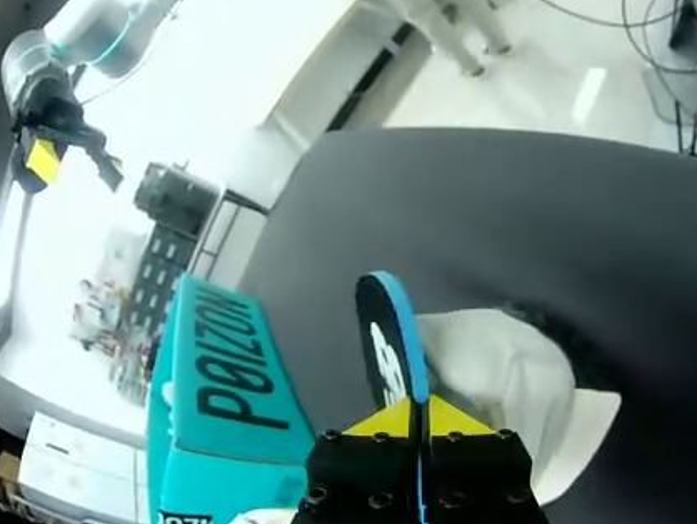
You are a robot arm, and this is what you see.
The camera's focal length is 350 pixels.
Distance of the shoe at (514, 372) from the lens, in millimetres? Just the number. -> 111
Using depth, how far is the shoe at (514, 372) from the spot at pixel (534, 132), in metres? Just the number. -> 0.241
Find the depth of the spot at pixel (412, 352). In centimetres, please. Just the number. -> 11.4
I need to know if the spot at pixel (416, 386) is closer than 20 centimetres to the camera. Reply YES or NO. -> YES.
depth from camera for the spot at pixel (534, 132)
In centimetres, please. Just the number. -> 26.4
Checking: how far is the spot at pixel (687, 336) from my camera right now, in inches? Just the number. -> 4.5
